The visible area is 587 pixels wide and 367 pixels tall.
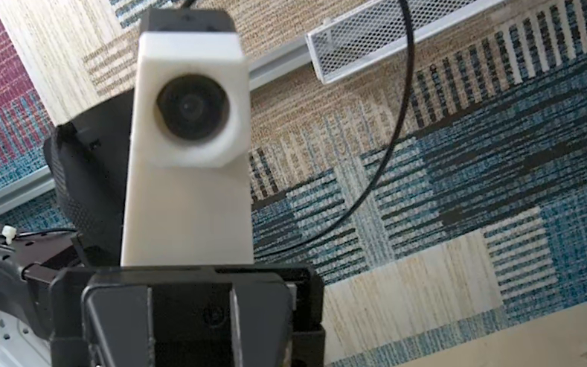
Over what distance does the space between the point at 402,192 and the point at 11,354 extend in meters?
0.495

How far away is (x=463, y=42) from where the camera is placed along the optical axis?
2.133ft

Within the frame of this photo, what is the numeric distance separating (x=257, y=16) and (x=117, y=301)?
0.534m

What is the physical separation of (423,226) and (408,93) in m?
0.166

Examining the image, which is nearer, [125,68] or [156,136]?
[156,136]

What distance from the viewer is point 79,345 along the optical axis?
0.170 m

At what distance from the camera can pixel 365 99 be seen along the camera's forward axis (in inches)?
25.99

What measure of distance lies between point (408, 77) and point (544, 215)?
25.2 cm

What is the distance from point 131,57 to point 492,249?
20.44 inches

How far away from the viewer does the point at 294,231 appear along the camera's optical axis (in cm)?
69.2

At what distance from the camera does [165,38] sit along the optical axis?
0.141m

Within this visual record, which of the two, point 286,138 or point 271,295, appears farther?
point 286,138

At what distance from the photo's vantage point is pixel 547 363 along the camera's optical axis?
1.841 feet

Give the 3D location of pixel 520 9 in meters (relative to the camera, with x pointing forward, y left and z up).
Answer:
(0.646, -0.242, 0.173)

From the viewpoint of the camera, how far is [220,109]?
151 mm

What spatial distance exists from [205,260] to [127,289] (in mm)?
33

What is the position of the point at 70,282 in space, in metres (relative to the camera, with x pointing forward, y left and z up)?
(0.175, 0.084, -0.034)

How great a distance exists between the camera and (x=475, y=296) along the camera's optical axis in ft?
2.336

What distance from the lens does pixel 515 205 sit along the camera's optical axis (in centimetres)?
68.9

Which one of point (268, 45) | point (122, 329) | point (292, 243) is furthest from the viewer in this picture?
point (292, 243)

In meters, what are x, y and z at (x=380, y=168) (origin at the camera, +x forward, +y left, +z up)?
(0.645, -0.099, 0.012)

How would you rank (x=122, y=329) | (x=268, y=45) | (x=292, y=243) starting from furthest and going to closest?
(x=292, y=243) → (x=268, y=45) → (x=122, y=329)
